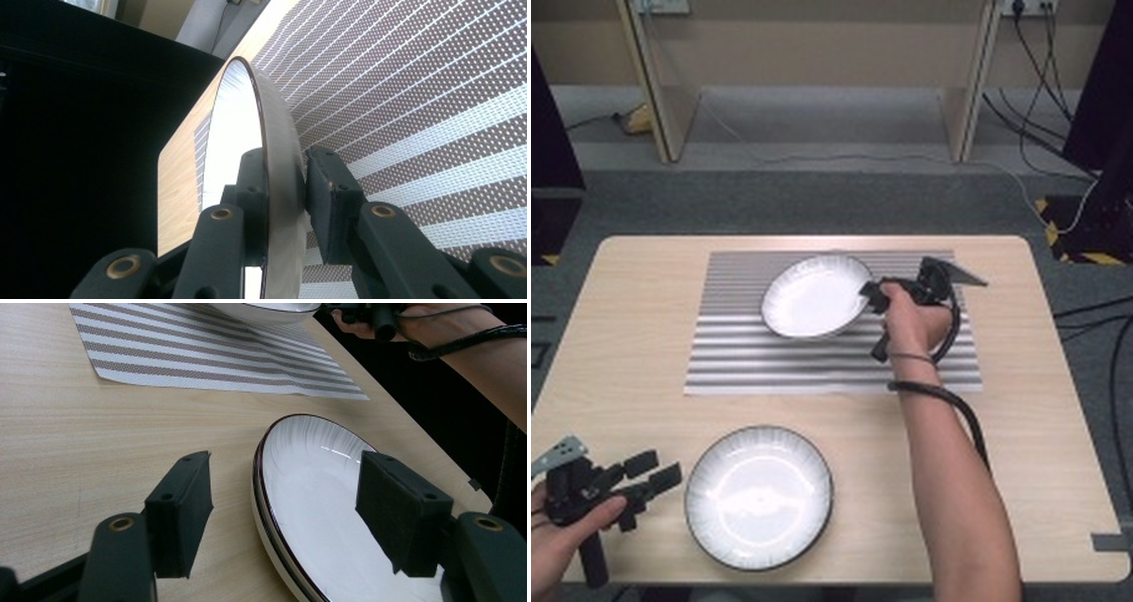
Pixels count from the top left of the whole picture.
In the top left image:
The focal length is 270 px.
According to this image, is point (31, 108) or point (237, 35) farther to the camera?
point (237, 35)

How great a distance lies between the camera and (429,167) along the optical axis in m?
0.14

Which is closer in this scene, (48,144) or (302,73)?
(302,73)

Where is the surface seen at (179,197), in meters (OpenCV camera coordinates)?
(-0.137, 0.079, 0.444)

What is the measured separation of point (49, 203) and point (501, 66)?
4.213 feet

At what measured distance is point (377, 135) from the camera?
0.532ft

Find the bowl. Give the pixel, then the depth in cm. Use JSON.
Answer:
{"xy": [242, 125], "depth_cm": 20.7}

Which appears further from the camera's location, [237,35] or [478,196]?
[237,35]

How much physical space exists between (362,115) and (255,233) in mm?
124

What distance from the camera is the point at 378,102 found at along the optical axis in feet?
0.54

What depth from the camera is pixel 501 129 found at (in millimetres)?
115

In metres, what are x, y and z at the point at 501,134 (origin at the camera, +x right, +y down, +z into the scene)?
(0.102, -0.007, 0.115)

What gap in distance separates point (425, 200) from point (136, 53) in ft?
4.27

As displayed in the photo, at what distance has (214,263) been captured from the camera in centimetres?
5.3

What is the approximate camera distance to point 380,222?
0.211ft

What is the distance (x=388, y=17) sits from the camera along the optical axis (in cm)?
16.4

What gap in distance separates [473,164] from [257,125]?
0.13 meters

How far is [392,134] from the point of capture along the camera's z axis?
0.508 feet
